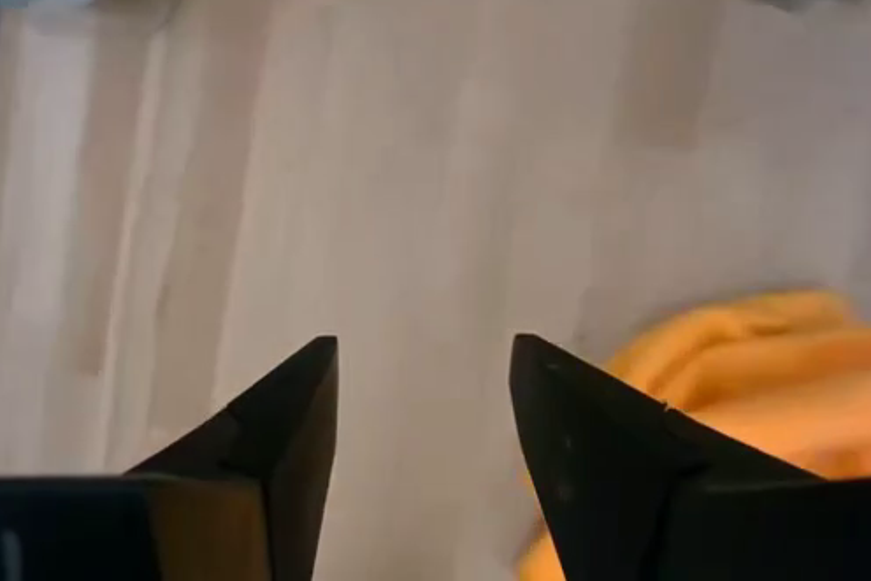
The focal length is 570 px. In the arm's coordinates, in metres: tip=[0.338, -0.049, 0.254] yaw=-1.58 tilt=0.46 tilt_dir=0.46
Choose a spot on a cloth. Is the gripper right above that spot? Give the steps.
Cloth: pixel (799, 380)
Where the gripper would land: (476, 324)
Offset right in the image: about 0.166 m
Offset up in the image: about -0.026 m
Image right, in the arm's axes = (cos(yaw), sin(yaw)) = (cos(-1.58), sin(-1.58)) = (-0.009, -1.000)
Image up, in the arm's axes = (-sin(yaw), cos(yaw)) = (1.000, -0.009)
Move = offset right * image right + offset up * image up = 0.166 * (-0.009, -1.000) + (-0.026) * (1.000, -0.009) = (-0.027, -0.166) m
Goal = tip + move = (0.338, -0.049) + (-0.027, -0.166) = (0.311, -0.215) m
Distance to move = sqrt((-0.027)^2 + (-0.166)^2) = 0.168 m
Lined up (within 0.02 m)? 0.168 >= 0.02, so no
